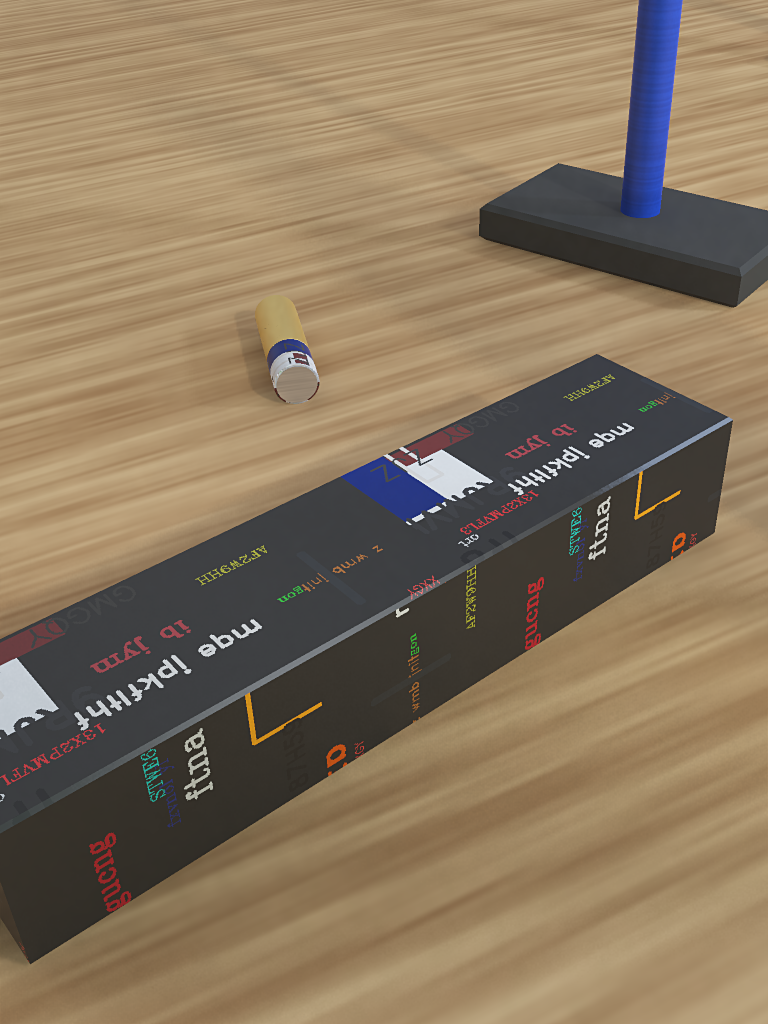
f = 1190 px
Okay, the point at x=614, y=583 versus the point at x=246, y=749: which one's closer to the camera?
point at x=246, y=749
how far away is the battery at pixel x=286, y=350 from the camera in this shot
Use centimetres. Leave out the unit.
37.1
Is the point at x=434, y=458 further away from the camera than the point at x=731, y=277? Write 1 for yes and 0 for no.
0
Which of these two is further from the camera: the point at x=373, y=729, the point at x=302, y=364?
point at x=302, y=364
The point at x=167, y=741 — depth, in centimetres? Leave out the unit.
21.2
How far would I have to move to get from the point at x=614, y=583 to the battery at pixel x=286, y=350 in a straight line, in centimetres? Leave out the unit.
13.7
